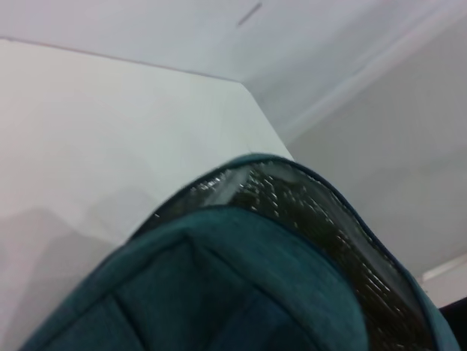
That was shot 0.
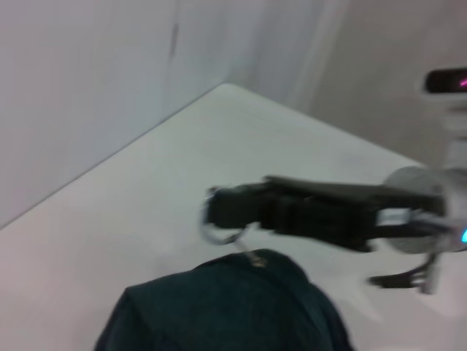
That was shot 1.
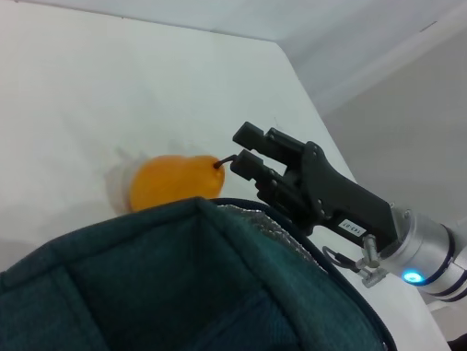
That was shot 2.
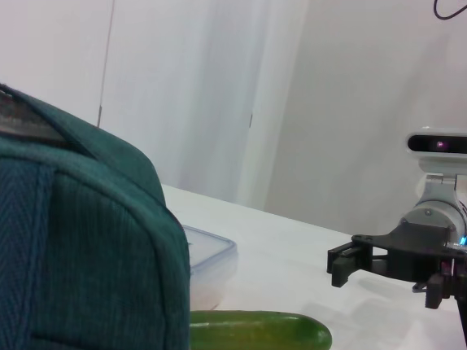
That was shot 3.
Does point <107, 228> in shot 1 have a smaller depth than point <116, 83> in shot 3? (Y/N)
Y.
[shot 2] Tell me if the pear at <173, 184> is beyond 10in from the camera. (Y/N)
Y.
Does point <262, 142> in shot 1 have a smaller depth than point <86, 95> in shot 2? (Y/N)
N.
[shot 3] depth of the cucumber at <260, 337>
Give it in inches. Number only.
15.6
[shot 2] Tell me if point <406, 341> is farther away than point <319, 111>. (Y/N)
N.
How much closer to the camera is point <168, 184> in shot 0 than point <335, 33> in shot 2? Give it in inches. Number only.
19.2
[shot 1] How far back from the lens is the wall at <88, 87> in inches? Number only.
18.3
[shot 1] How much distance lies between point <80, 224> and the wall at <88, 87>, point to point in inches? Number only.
5.7
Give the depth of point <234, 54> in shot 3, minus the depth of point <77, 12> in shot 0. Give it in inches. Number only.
28.5
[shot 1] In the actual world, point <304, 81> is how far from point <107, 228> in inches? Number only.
37.5
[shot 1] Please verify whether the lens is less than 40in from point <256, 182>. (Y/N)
Y.
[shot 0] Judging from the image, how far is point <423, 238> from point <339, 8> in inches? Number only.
35.7
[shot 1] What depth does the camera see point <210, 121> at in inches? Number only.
27.4
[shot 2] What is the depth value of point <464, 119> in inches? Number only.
55.9
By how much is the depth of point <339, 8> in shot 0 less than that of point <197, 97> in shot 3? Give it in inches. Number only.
11.8
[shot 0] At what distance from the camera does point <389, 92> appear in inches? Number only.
55.1
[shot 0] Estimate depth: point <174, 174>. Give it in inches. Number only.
19.9
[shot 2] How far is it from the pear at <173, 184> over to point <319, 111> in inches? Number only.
45.0
